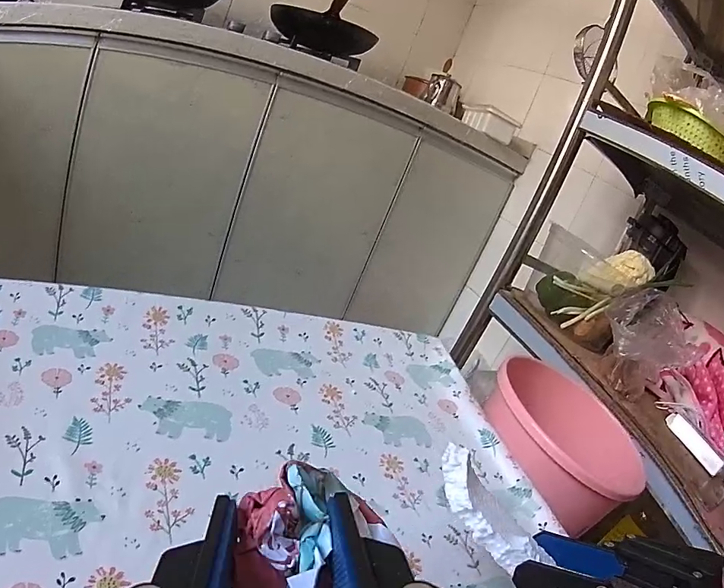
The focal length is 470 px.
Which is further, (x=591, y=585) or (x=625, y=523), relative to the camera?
(x=625, y=523)

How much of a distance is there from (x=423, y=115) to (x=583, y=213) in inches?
19.23

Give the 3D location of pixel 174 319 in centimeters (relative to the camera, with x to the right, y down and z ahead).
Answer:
(-16.2, 1.9, 38.5)

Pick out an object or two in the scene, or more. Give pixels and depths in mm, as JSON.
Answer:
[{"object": "crumpled paper wad", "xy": [299, 545], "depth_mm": 99}, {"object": "worktop", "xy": [75, 409], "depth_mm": 255}]

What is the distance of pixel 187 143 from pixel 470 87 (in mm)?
1106

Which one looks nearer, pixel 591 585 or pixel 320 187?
pixel 591 585

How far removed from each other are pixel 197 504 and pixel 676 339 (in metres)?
0.784

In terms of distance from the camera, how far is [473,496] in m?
0.225

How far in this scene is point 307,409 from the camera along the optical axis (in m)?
0.359

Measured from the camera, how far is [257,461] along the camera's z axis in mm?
288

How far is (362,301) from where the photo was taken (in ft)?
4.502

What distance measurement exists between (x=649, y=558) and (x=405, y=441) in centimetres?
22.4

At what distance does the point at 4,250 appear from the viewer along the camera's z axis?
841 mm

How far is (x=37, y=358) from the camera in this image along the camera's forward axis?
0.910 ft

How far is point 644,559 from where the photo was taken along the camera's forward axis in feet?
0.663

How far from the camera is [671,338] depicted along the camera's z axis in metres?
0.688

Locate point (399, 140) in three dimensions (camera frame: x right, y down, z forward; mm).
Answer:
(104, -396, 1157)

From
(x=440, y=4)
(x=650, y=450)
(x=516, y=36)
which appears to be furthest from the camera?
(x=440, y=4)
